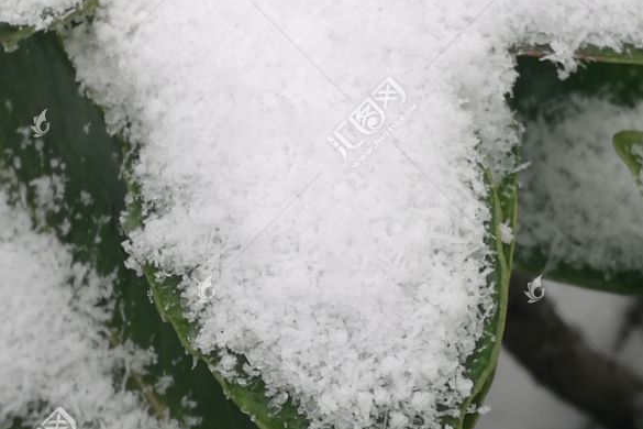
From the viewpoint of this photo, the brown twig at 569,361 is twenty-four centimetres away.
